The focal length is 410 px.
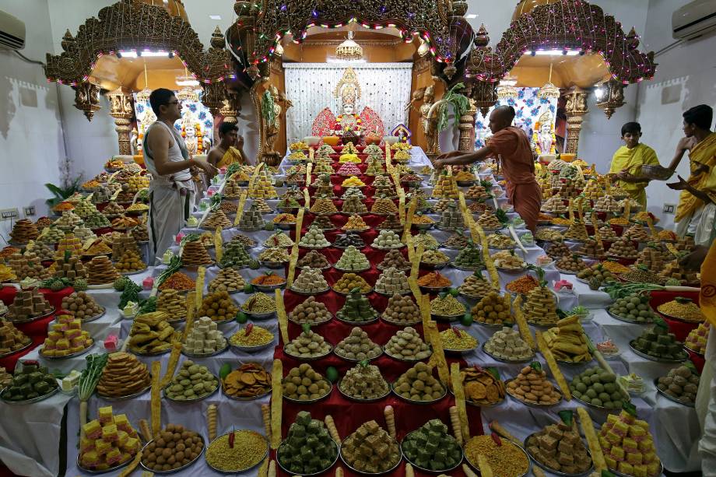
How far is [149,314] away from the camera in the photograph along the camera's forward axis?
299 cm

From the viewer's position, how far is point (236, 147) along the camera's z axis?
7.11m

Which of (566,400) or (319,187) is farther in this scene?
(319,187)

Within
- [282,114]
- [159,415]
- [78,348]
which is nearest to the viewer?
[159,415]

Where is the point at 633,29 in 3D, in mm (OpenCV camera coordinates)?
(4756, -3605, 7020)

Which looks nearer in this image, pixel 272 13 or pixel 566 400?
pixel 566 400

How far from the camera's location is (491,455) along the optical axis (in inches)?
88.4

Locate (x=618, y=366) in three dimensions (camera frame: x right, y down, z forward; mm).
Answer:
(1852, 908, 2889)

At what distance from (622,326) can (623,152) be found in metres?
4.12

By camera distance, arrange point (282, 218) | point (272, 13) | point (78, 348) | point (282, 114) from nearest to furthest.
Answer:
point (78, 348)
point (282, 218)
point (272, 13)
point (282, 114)

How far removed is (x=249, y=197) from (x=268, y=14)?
3308 millimetres

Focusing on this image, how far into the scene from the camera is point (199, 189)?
7.61m

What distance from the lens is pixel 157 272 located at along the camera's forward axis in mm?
3812

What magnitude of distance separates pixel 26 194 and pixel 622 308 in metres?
9.52

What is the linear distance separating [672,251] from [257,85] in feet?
20.9

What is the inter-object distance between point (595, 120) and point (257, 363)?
1001cm

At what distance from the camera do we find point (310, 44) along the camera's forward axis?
950 cm

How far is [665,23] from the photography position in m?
8.11

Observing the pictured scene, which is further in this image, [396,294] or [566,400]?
[396,294]

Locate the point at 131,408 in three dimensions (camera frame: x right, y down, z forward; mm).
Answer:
(-1433, 1071, 2564)

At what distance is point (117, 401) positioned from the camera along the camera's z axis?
2545 millimetres

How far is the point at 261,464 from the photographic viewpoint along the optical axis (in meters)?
2.21

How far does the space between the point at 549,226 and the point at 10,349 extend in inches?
229
